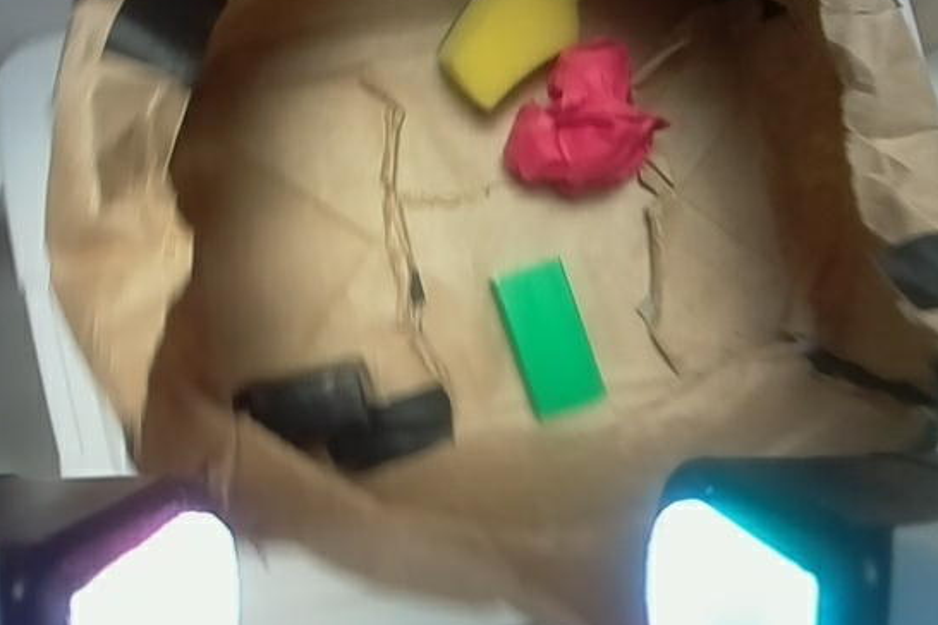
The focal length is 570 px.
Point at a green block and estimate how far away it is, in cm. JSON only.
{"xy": [536, 299], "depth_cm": 22.9}
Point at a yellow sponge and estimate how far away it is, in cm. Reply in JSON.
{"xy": [521, 19], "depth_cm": 21.1}
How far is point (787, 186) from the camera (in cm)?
23.1
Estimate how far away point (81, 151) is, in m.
0.139
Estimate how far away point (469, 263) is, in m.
0.243
